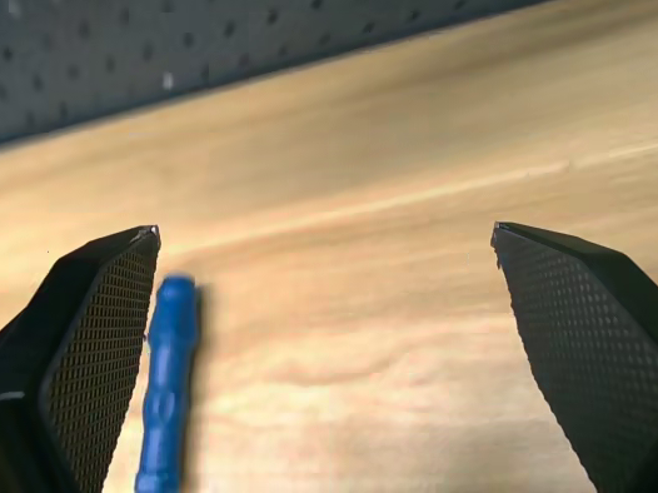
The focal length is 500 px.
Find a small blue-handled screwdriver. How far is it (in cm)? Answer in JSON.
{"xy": [173, 327], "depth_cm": 20.7}
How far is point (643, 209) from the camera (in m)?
0.20
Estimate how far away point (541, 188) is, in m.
0.21
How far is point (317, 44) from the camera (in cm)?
27.7
